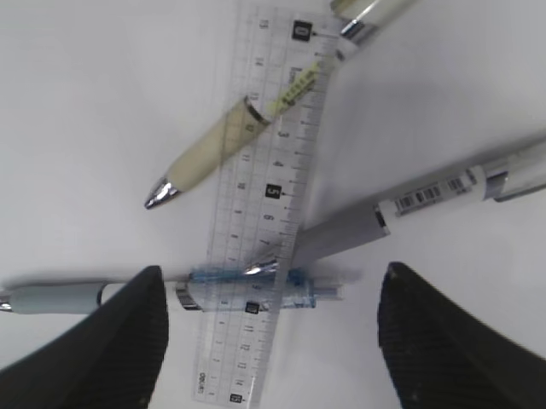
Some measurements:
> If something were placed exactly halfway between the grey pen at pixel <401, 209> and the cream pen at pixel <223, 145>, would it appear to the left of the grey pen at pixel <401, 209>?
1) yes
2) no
1) yes
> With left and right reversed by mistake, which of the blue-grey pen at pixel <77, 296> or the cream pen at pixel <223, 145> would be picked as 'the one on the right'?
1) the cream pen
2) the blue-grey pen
2) the blue-grey pen
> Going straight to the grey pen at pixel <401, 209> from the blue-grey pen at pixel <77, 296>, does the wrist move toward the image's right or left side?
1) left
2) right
2) right
